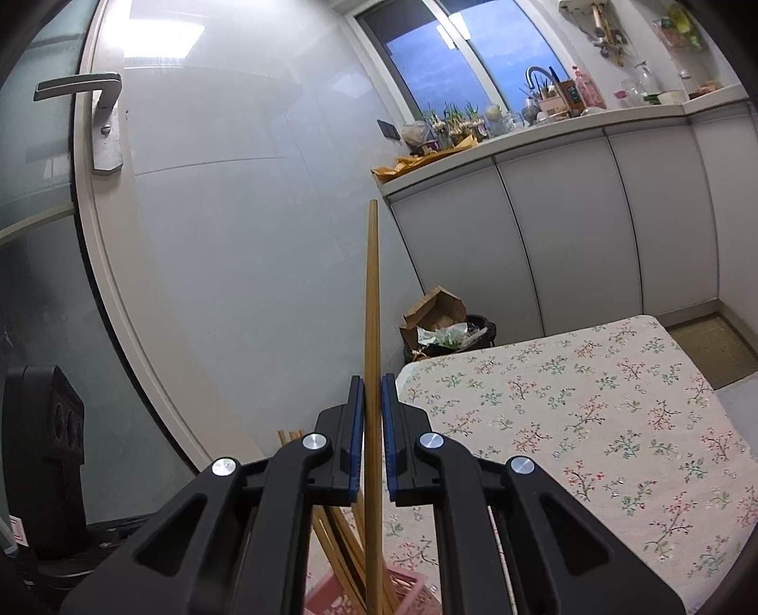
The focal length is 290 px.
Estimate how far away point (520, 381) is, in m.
0.450
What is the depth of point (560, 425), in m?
0.323
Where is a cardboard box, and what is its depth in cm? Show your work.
Position in the image: (440, 308)
Endpoints: (400, 333), (459, 299)
Apparent span = √((459 - 400)² + (333 - 299)²) = 68 px
Physical span ≈ 20.9 cm
Distance = focal length × physical span / apparent span = 290 × 20.9 / 68 = 89.1 cm
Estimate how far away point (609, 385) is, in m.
0.326
